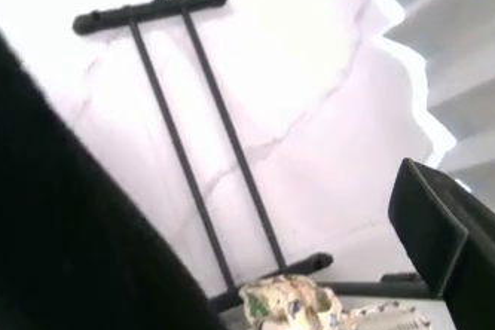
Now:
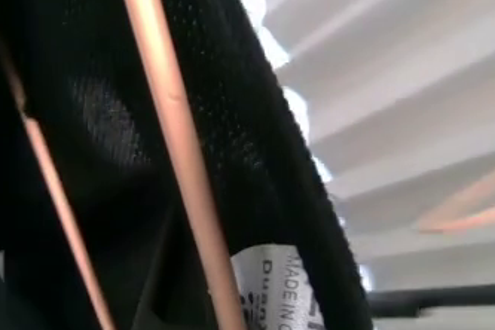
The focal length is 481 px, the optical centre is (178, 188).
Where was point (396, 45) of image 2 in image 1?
out of view
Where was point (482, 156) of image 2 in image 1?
out of view
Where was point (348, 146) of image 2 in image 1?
out of view
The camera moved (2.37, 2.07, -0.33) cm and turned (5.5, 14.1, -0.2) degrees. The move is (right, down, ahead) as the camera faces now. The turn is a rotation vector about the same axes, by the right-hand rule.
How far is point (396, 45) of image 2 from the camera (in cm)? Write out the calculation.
In image 1: out of view, so can't triangulate
Depth: about 107.1 cm
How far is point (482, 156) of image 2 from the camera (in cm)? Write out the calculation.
In image 1: out of view, so can't triangulate
Depth: about 100.4 cm
